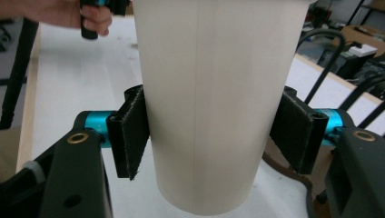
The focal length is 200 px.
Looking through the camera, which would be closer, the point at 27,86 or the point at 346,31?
the point at 27,86

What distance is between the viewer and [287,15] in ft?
0.205

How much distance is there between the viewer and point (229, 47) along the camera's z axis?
6.3 cm

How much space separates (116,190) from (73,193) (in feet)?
0.488

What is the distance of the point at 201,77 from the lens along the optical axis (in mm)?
69

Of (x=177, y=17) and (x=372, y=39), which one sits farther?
(x=372, y=39)

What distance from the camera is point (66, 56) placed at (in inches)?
13.69

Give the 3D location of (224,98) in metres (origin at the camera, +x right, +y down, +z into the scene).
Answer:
(0.012, -0.004, 0.072)

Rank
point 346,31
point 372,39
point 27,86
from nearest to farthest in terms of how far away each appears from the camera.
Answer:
point 27,86 < point 372,39 < point 346,31

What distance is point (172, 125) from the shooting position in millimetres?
84

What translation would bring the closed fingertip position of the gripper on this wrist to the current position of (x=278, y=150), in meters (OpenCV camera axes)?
(0.090, 0.038, 0.112)

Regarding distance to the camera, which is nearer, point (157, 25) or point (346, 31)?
point (157, 25)

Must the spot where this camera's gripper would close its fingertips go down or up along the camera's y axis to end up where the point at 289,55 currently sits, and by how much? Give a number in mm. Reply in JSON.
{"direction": "up", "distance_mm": 29}

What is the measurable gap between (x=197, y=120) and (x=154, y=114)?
0.022m

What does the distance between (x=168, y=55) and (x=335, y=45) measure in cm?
296.7

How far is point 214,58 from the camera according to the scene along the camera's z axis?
0.214 ft

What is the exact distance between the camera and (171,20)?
2.47 inches

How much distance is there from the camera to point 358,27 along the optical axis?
2306 millimetres

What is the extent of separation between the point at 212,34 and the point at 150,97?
0.039 metres

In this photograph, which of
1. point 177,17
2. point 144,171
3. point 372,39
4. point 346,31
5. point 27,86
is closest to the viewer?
point 177,17

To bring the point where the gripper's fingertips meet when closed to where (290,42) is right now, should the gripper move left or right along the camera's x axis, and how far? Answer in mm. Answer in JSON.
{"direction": "right", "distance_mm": 26}

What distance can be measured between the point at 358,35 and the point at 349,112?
2.555 m

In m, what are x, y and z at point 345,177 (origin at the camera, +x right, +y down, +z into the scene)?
(0.053, 0.023, 0.067)

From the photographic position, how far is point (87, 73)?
31.5 cm

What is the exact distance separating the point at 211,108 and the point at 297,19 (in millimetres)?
42

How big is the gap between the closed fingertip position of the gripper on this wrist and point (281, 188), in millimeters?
142

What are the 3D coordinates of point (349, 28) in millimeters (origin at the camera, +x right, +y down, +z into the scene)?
(1793, -921, 2229)
